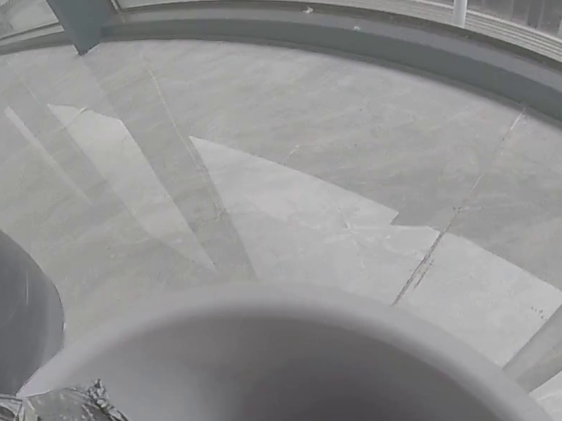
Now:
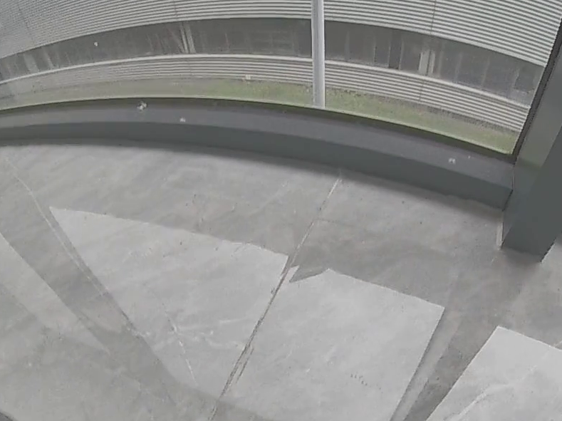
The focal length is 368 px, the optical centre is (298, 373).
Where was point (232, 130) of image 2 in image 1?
[411, 46]
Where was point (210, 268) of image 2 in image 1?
[388, 173]
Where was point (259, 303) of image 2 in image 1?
[441, 216]
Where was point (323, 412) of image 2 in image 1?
[502, 338]
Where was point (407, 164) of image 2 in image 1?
out of view
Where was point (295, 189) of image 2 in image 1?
[477, 115]
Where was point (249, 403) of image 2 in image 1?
[426, 313]
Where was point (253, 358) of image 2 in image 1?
[434, 269]
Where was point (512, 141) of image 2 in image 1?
out of view
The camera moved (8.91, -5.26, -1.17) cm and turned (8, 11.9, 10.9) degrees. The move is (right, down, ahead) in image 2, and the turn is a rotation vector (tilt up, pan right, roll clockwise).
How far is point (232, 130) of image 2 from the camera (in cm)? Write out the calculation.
In image 1: (411, 46)
Lens distortion: too large to triangulate
Depth by eye ~ 52.7 cm
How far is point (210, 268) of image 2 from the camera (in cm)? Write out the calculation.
In image 1: (388, 173)
Lens distortion: too large to triangulate
Depth by eye ~ 44.3 cm
